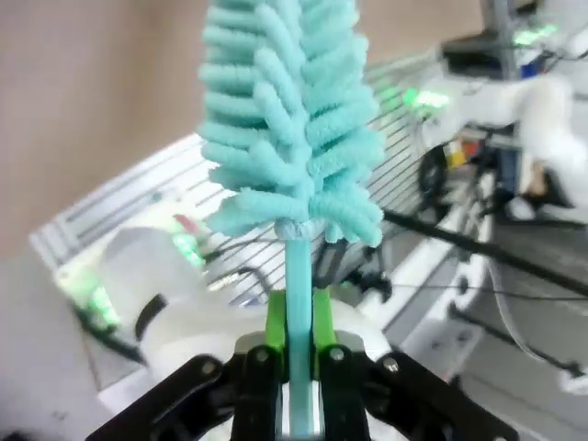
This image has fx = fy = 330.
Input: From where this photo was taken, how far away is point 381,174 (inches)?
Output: approx. 31.4 inches
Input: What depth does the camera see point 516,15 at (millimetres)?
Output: approx. 1230 millimetres
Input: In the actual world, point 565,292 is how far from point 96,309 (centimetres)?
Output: approx. 342.5 centimetres
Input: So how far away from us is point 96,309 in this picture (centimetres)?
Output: approx. 43.8 centimetres
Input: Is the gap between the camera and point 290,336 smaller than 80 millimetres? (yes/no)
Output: no
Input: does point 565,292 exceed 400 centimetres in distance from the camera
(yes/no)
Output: no
